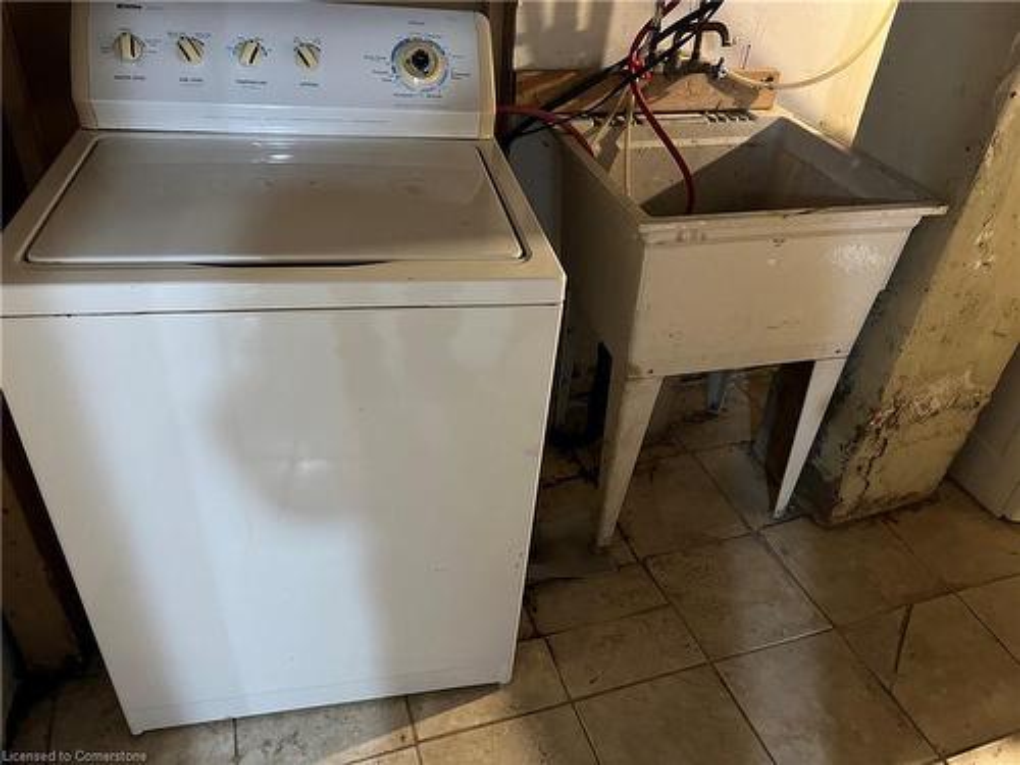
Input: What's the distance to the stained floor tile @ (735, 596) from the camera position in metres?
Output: 2.3
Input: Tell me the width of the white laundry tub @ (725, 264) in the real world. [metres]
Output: 0.6
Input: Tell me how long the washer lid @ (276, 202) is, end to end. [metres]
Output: 0.6
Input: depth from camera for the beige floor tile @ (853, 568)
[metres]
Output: 2.4
